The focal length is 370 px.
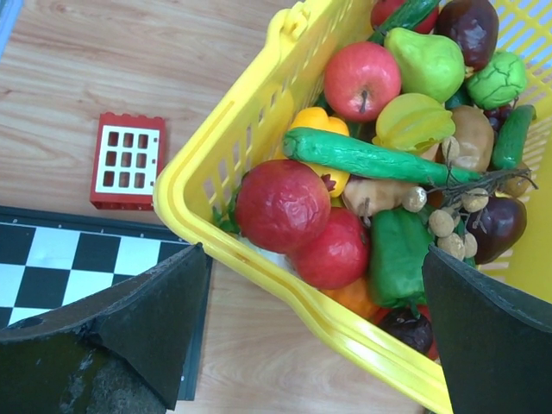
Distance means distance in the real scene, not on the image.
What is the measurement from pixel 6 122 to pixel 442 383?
0.47 m

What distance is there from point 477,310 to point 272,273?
4.17 inches

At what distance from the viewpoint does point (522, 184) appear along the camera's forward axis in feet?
1.30

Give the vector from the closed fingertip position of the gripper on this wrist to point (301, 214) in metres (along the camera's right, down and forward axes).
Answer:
(0.004, -0.013, 0.128)

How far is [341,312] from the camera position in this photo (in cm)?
18.7

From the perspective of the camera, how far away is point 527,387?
2.79 inches

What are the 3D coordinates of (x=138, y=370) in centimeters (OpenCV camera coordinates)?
(-3.4, 4.1, 9.6)

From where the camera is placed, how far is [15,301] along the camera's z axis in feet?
1.13

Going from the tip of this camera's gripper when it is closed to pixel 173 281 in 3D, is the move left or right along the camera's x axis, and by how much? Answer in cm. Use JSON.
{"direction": "left", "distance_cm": 4.7}

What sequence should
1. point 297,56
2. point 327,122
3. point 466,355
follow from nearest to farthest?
point 466,355 → point 297,56 → point 327,122

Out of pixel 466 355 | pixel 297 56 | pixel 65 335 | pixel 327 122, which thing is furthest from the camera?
pixel 327 122

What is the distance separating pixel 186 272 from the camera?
129mm

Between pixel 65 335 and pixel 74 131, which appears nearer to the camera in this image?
pixel 65 335

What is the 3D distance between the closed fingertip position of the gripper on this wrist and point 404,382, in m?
0.09

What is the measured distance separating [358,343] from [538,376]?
11.9 cm

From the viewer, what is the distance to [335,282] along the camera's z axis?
326 millimetres

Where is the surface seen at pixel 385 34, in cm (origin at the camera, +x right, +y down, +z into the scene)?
(11.3, -17.9, 37.5)

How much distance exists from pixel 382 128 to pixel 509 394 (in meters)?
0.29

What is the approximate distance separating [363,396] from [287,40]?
0.37 m

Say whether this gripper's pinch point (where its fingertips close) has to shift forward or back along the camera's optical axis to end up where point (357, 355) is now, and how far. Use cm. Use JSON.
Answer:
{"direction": "forward", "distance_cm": 3.0}

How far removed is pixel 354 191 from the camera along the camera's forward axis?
359mm

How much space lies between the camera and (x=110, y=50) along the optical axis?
467 mm

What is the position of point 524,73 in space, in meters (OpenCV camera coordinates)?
(0.297, -0.160, 0.413)

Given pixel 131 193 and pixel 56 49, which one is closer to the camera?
pixel 131 193

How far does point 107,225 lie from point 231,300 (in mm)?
145

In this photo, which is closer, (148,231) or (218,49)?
(148,231)

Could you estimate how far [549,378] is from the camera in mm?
64
